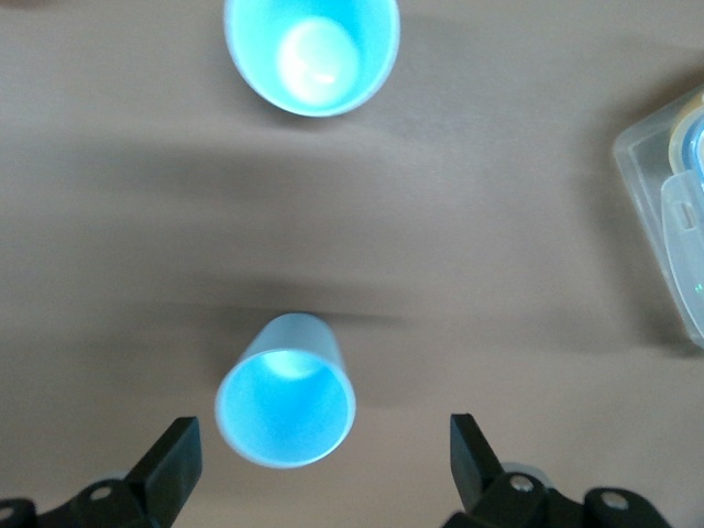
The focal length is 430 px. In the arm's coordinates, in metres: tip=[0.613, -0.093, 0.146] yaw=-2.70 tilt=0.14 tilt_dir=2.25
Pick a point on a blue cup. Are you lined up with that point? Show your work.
Blue cup: at (316, 57)
Spot straight below the gripper: (330, 296)
Offset right in the picture ≈ -0.004 m
Offset up in the picture ≈ 0.159 m
Picture right, in the arm's axes = (cos(yaw), sin(yaw)) = (cos(-2.70), sin(-2.70)) = (-0.904, -0.427)
Picture up, in the arm's axes = (-sin(yaw), cos(yaw)) = (0.427, -0.904)
Move = offset right × picture right + offset up × picture up = -0.004 × (-0.904, -0.427) + 0.159 × (0.427, -0.904) = (0.072, -0.142) m
New position = tip + move = (0.613, -0.093) + (0.072, -0.142) = (0.685, -0.235) m
Length of the move = √(0.072² + (-0.142)²) = 0.159 m
Lined up (within 0.02 m)? 0.159 ≥ 0.02, so no
